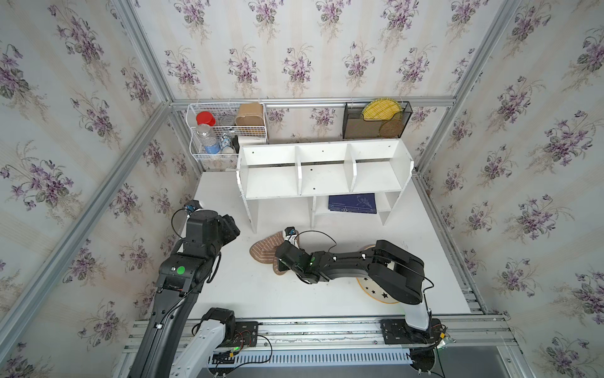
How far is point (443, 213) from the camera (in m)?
1.10
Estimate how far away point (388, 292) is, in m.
0.51
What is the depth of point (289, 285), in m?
0.85
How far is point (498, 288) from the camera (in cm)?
81.2
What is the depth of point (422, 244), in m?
0.96
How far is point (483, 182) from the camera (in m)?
0.89
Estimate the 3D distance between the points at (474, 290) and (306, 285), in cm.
65.1
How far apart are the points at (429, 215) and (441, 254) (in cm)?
18.6
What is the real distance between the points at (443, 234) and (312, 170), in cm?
65.8
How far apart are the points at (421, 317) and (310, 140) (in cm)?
84.2
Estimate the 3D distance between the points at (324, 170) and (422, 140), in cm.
61.0
